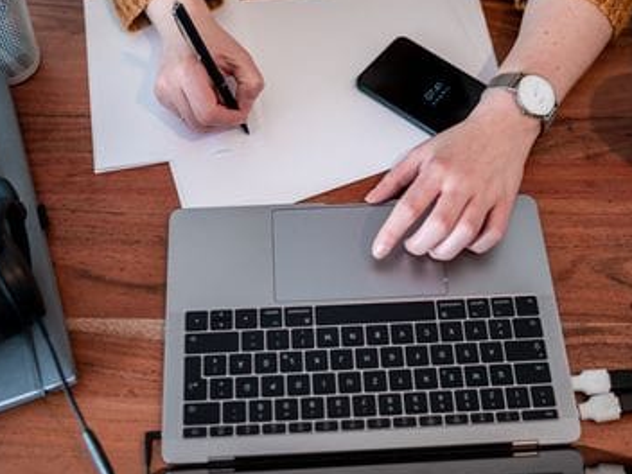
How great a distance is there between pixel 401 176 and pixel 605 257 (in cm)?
21

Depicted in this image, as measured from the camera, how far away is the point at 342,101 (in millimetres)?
770

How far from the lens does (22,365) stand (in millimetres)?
624

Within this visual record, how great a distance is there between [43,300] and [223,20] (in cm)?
38

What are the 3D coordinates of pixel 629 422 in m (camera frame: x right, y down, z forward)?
(0.27, 0.16, 0.62)

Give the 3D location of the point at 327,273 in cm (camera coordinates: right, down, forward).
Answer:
(1, 3, 68)

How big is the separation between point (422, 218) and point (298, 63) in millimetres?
230

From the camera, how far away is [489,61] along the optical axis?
31.8 inches

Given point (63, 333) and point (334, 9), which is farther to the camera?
point (334, 9)

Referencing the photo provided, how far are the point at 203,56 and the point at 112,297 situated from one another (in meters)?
0.25

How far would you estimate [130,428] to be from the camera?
62 centimetres

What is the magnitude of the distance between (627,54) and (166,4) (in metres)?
0.51

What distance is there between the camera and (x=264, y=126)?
2.48 ft

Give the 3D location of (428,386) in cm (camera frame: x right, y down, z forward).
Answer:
(9, 13, 62)

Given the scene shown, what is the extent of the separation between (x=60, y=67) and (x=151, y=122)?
13 cm

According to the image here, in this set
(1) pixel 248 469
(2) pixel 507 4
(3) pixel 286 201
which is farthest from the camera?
(2) pixel 507 4

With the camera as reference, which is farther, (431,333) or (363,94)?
(363,94)

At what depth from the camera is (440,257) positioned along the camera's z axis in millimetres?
671

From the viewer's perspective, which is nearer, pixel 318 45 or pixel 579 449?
pixel 579 449

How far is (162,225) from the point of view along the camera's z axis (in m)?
0.71

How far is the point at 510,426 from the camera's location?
0.61 metres

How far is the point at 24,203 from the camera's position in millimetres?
696

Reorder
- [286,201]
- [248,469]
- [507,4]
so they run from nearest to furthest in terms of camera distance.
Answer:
[248,469] → [286,201] → [507,4]
